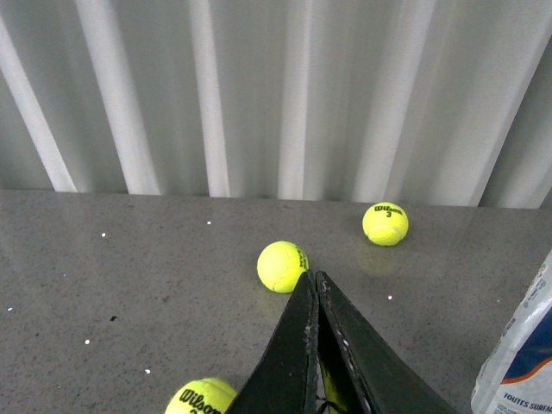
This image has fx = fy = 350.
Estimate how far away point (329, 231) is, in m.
0.582
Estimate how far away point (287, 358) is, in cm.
6.6
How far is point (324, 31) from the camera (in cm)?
48.3
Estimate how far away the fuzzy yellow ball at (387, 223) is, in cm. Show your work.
Physical span ≈ 6.9 cm
Edges: (362, 223), (408, 223)
Span in the image = 408 - 362 = 46 px
Distance from the camera = focal length * physical span / span in the image = 350 * 6.9 / 46 = 52.5 cm
